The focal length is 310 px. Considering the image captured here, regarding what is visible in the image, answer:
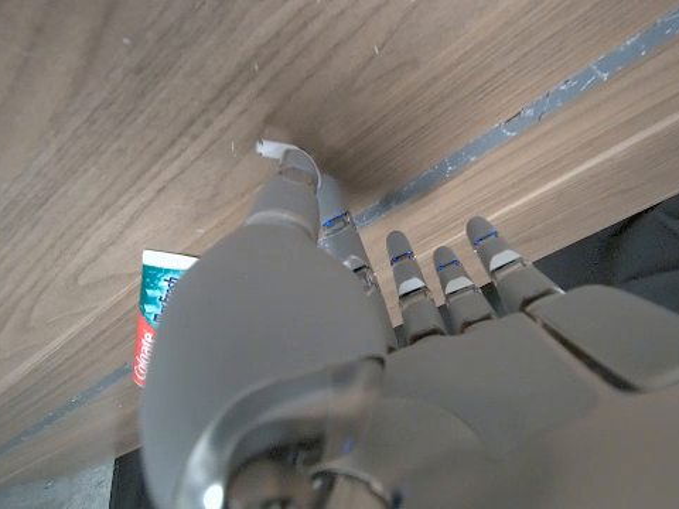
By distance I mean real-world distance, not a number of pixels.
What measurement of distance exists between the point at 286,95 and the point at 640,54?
20.6 centimetres

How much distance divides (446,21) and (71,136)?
17.0 centimetres

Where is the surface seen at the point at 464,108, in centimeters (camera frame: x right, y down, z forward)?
(7.3, -7.8, 17.8)

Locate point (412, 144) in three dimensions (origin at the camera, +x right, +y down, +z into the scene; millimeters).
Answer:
(45, -62, 192)

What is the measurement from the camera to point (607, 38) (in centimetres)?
16.2

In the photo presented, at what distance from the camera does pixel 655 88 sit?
199 mm

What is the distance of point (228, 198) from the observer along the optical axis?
0.638 ft

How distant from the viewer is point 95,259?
21.1cm

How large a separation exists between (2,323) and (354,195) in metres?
0.263

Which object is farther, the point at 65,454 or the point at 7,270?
the point at 65,454

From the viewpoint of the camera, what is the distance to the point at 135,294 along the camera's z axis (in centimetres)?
25.2

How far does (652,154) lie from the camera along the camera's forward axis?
262 millimetres

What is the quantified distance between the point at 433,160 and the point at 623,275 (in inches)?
12.79

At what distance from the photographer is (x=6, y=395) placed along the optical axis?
0.340 m

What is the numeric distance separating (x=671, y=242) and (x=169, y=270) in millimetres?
543

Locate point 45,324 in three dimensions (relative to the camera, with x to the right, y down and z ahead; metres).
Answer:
(-0.221, 0.049, 0.257)

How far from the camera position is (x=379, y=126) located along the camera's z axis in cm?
17.6

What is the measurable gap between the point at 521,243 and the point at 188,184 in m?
0.336

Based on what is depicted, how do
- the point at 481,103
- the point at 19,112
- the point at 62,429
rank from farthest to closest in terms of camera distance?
the point at 62,429
the point at 481,103
the point at 19,112

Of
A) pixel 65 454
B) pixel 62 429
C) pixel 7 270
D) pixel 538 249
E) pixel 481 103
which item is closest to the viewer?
pixel 481 103

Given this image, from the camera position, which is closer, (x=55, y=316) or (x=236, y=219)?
(x=236, y=219)

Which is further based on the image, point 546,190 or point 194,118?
point 546,190

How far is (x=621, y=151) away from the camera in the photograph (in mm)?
247
